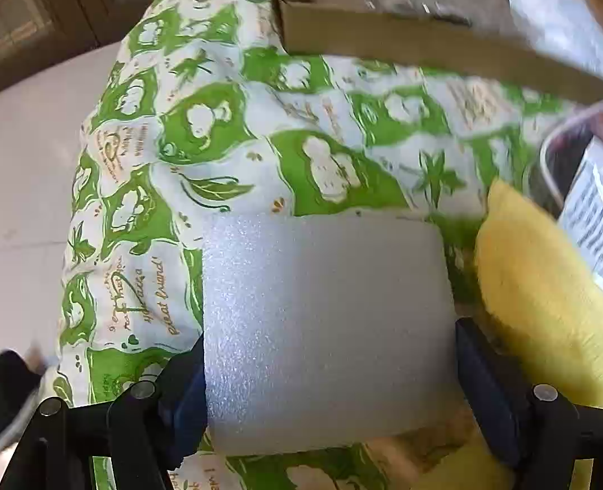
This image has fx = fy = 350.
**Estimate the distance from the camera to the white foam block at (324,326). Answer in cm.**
around 9.5 cm

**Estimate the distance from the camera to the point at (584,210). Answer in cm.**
around 10.0 cm

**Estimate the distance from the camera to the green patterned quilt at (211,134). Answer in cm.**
around 13.6 cm

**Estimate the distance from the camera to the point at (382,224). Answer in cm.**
around 10.8 cm

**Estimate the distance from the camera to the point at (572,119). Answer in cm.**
around 11.5 cm

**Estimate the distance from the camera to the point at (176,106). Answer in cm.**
around 14.5 cm

